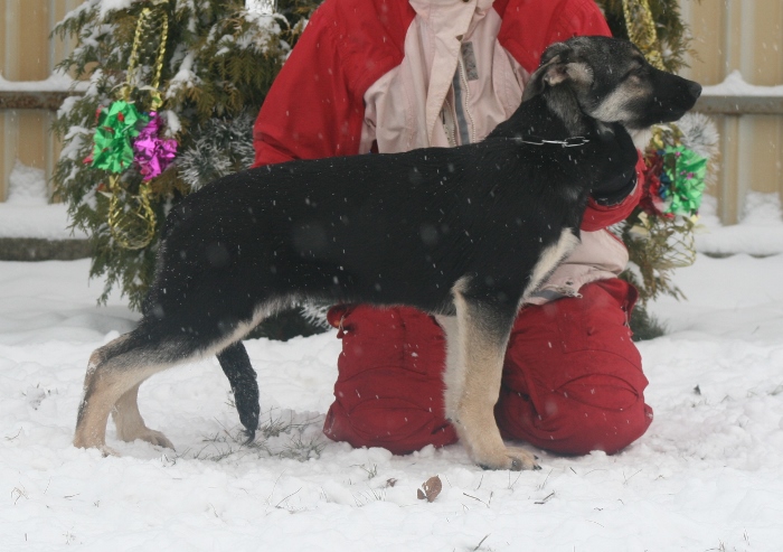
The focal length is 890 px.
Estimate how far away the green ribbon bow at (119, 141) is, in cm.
448.8
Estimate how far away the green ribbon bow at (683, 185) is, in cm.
473.8
